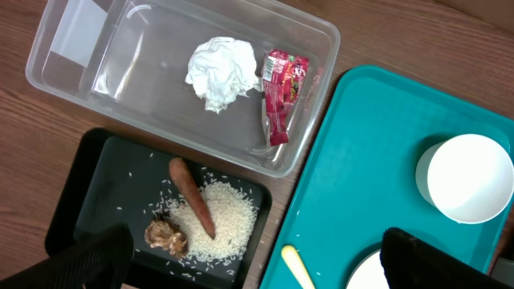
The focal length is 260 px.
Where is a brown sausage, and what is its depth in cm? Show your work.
Pixel: (182, 180)
Edge pixels: (172, 159), (213, 238)
Apparent span = √((213 - 172)² + (238 - 159)²) = 89 px
Physical span ≈ 12.6 cm
Distance from the camera = focal length × physical span / apparent span = 260 × 12.6 / 89 = 36.8 cm
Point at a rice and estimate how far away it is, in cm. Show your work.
Pixel: (230, 208)
Edge pixels: (200, 187), (231, 257)
Apparent span = √((231 - 200)² + (257 - 187)²) = 77 px
Physical span ≈ 11.3 cm
Distance from the camera = focal length × physical span / apparent span = 260 × 11.3 / 77 = 38.2 cm
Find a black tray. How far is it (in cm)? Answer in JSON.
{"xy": [116, 176], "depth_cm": 38.4}
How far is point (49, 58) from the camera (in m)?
0.300
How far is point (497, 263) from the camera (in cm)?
39.2
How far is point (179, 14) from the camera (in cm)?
38.6
